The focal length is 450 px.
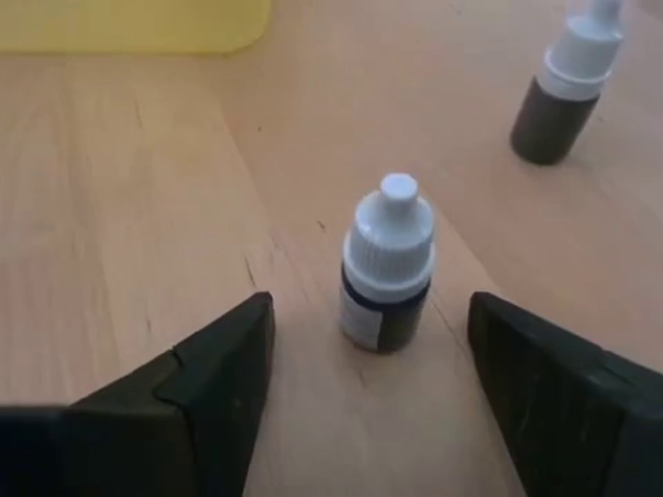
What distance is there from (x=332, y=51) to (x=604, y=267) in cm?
12.5

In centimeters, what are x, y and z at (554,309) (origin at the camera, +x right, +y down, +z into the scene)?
(5.5, 1.5, 11.0)

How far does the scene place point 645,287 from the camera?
0.372 ft

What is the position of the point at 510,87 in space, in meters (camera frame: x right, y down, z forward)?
(0.066, -0.059, 0.164)

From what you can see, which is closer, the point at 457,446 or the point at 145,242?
the point at 457,446

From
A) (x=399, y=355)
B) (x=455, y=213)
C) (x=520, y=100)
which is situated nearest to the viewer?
(x=399, y=355)

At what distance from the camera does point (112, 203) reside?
130 mm

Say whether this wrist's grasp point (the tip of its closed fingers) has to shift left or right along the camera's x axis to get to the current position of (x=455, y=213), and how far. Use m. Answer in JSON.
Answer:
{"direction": "right", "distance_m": 0.025}

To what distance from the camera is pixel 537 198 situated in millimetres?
132

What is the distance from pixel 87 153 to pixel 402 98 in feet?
0.35

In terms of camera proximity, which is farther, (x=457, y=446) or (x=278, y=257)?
(x=278, y=257)

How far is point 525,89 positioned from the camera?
164 millimetres

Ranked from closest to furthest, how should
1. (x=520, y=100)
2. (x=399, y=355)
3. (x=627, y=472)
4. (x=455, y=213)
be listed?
1. (x=627, y=472)
2. (x=399, y=355)
3. (x=455, y=213)
4. (x=520, y=100)

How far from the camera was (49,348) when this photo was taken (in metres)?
0.10

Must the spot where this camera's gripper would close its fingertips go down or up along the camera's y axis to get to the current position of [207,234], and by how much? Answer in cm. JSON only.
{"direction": "up", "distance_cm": 2.2}

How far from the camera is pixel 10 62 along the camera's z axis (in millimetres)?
173

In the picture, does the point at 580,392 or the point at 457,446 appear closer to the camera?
the point at 580,392

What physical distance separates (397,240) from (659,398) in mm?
42

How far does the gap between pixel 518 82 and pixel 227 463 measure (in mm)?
160

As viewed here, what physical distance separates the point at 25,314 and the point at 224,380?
0.225 feet

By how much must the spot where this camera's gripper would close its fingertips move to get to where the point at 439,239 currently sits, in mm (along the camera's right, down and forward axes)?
(19, -20, 13)

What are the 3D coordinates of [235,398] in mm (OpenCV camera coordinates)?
(-17, 26, 78)

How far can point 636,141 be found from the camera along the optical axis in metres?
0.15

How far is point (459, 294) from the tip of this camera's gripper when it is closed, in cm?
2.3

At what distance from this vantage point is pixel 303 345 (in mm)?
104

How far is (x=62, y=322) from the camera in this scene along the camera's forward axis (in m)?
0.11
